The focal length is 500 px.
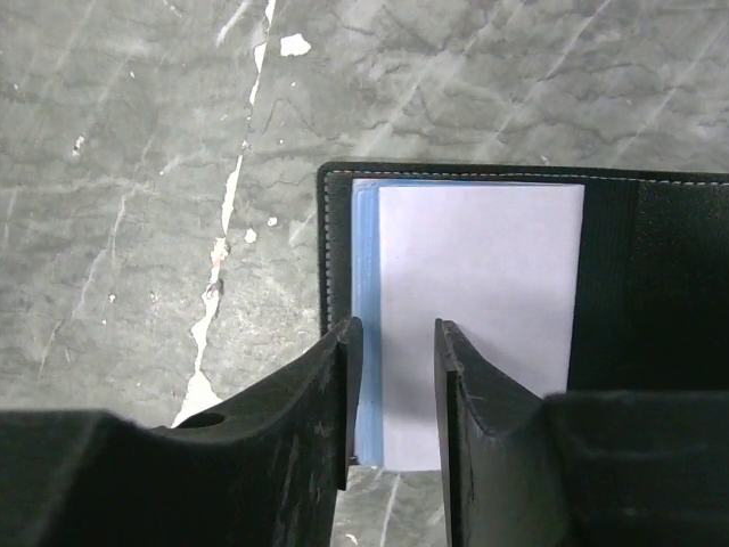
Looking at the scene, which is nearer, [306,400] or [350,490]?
[306,400]

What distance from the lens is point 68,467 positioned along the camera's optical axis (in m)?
0.034

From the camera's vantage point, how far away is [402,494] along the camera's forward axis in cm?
18.5

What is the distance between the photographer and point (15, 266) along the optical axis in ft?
0.572

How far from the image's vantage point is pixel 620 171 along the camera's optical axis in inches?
5.92

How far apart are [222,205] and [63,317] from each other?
0.224ft

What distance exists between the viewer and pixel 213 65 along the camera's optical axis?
154 millimetres

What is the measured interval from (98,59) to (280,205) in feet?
0.224

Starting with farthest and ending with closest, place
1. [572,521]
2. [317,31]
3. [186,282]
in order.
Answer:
[186,282] > [317,31] > [572,521]

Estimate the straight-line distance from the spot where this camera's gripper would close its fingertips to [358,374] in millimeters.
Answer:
18

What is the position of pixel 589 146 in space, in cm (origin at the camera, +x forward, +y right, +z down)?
(15.0, 7.1, -4.0)

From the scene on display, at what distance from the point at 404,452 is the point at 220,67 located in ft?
0.457

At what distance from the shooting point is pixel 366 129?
6.08 inches

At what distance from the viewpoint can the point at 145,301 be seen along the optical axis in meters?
0.174

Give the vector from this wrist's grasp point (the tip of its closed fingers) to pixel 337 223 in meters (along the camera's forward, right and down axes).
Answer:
(0.012, -0.018, -0.034)

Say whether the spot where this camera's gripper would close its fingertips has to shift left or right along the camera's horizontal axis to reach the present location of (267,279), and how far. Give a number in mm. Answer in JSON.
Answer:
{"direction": "left", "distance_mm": 42}

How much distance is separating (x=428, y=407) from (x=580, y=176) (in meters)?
0.091

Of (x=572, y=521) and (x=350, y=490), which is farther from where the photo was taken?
(x=350, y=490)

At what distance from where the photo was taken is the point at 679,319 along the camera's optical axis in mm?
155

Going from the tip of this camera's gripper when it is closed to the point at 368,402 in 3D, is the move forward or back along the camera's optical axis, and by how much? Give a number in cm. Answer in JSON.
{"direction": "forward", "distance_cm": 1.9}

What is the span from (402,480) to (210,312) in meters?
0.092

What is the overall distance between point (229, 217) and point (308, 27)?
0.207 feet

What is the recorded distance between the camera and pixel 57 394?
0.185 m

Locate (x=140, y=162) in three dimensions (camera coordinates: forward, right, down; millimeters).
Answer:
(163, -70, -35)

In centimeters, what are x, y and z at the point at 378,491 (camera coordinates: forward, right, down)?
(18.5, 0.6, 8.2)

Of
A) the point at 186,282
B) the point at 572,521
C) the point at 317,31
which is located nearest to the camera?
the point at 572,521

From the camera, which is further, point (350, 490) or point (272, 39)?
point (350, 490)
